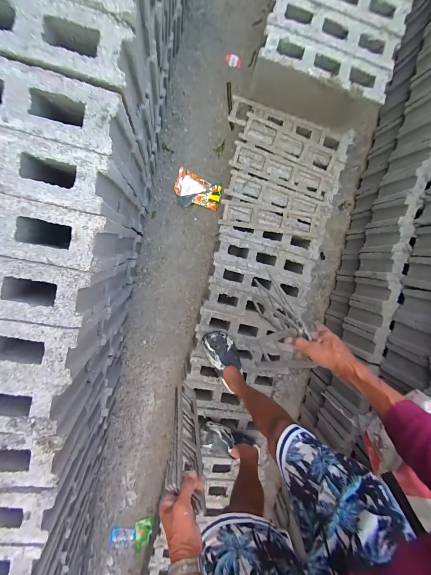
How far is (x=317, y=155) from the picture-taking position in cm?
103.6

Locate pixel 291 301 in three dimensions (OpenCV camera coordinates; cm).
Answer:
(30.4, 5.7, 109.4)

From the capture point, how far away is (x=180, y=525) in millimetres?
467

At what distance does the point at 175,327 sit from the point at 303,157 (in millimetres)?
905

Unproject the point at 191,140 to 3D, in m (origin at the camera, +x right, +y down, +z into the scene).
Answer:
(-0.109, -0.664, 1.208)

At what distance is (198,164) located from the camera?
1225 mm

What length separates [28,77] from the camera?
396 mm

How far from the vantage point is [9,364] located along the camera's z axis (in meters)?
0.436

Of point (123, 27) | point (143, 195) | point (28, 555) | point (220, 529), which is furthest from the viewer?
point (143, 195)

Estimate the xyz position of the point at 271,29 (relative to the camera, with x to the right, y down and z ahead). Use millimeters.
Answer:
(162, -753, 782)

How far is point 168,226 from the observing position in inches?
48.55

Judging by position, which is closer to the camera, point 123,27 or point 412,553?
point 412,553

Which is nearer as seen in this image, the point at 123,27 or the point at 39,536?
the point at 123,27

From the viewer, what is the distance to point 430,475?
0.360 meters

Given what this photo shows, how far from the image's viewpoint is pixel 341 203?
1349 mm

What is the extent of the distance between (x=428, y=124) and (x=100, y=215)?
44.94 inches

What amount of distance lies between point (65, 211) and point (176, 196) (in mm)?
857

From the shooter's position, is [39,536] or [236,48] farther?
[236,48]

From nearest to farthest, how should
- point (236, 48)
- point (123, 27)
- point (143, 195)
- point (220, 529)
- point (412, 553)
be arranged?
point (412, 553), point (123, 27), point (220, 529), point (143, 195), point (236, 48)

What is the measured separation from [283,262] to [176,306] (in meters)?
0.539

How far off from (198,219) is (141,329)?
58.7 centimetres

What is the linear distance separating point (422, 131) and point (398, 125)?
0.203 metres

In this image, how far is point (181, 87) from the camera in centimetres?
119.0
